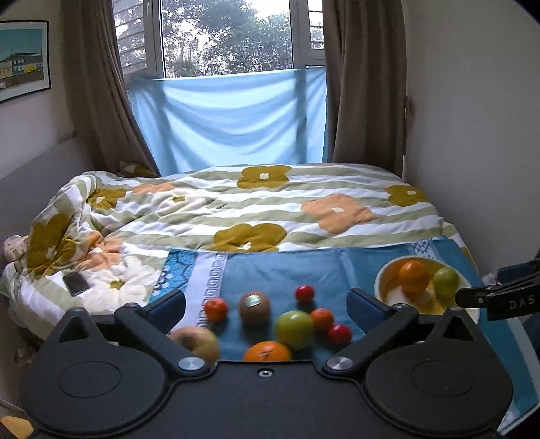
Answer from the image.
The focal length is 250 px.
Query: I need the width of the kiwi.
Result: 46 millimeters
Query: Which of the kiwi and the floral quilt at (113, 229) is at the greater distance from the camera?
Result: the floral quilt
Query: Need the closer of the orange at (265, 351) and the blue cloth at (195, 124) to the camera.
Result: the orange
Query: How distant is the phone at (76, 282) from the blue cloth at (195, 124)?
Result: 1252 millimeters
